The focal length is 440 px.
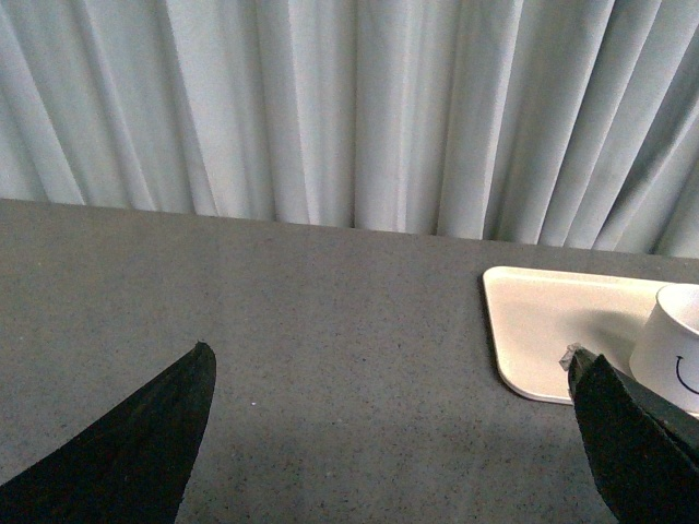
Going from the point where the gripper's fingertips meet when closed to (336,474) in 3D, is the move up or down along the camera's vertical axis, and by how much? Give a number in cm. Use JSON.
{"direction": "down", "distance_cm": 13.9}

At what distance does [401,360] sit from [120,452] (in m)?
0.396

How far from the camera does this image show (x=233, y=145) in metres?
0.670

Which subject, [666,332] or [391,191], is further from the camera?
[391,191]

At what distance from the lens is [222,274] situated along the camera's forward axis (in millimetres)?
588

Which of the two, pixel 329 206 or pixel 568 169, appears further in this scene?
pixel 329 206

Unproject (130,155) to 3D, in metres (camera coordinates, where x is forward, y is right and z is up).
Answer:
(0.681, -0.344, 0.178)

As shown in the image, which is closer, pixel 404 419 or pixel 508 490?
pixel 508 490

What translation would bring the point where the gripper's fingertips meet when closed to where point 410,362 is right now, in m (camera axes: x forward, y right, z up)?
(0.344, 0.053, -0.075)

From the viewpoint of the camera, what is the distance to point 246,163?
69.4cm

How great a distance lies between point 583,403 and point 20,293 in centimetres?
64.4

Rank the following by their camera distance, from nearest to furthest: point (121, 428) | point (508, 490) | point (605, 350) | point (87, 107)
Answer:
point (121, 428), point (508, 490), point (605, 350), point (87, 107)

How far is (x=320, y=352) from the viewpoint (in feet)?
1.497

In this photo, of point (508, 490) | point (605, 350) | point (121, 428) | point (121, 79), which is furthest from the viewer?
point (121, 79)

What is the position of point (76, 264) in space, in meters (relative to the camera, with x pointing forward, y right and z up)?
(0.601, -0.378, 0.005)

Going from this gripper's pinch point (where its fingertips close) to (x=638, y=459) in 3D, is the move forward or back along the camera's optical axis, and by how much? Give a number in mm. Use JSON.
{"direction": "back", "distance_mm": 24}

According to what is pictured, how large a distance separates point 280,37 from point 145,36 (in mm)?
197

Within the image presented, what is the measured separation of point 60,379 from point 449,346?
39.0 centimetres

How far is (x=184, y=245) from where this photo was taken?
66.0cm

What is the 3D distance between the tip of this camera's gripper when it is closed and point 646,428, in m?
0.051

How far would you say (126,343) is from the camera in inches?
18.24

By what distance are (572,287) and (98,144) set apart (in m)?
0.747

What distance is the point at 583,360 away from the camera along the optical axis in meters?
0.094

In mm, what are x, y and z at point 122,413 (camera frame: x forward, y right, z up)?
(75, -39, -25)

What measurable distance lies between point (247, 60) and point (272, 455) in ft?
1.672

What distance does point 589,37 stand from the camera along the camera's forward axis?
1.613ft

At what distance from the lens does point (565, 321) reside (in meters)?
0.507
